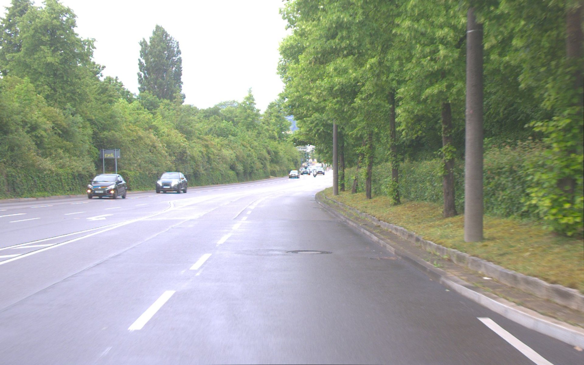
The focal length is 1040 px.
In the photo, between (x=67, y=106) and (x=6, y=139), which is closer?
(x=6, y=139)

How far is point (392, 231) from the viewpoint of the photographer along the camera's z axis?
24336 millimetres

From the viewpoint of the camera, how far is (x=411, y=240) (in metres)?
21.0

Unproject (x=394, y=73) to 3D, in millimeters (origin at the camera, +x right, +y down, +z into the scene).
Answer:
(2525, -2547, 25260)

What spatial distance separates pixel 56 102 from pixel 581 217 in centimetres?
5239

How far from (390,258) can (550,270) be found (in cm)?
668

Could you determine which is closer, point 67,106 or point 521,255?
point 521,255

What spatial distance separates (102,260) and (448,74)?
851 centimetres

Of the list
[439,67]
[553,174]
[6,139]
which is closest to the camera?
[553,174]

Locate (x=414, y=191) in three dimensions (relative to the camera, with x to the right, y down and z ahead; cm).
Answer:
(411, 41, 3439)

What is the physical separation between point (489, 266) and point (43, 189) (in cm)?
4529

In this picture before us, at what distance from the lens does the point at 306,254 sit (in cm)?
1906

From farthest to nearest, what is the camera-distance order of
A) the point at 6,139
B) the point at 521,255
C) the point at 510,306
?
the point at 6,139
the point at 521,255
the point at 510,306

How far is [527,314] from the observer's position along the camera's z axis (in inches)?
399

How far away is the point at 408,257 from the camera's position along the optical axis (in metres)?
18.0

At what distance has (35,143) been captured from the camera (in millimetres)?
55276

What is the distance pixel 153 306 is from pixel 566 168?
564cm

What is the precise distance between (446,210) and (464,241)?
876cm

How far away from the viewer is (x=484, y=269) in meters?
13.8

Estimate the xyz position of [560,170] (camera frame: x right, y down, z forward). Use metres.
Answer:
(4.15, -0.13, 16.00)

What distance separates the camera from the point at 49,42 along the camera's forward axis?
7419cm

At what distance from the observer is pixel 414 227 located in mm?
22456

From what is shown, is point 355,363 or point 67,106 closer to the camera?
point 355,363
